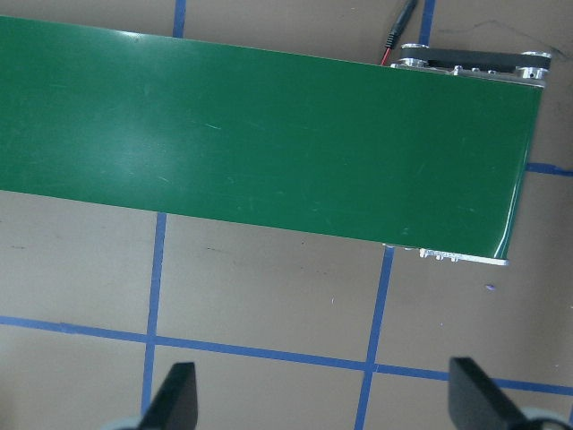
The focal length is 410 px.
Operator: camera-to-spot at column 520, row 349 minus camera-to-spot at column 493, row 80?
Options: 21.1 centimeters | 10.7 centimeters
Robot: 10.7 centimeters
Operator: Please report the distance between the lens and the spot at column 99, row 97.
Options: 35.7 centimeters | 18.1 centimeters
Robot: 35.7 centimeters
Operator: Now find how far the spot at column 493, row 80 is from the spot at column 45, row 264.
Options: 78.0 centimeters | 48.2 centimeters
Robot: 48.2 centimeters
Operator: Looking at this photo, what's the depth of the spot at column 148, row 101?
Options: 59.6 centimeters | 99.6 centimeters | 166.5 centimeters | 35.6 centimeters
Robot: 35.6 centimeters
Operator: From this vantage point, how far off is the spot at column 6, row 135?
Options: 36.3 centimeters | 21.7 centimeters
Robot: 36.3 centimeters
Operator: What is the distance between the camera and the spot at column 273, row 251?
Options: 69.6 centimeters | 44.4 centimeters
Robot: 44.4 centimeters
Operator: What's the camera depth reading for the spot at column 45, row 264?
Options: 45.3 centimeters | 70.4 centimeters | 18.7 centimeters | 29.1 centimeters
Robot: 45.3 centimeters
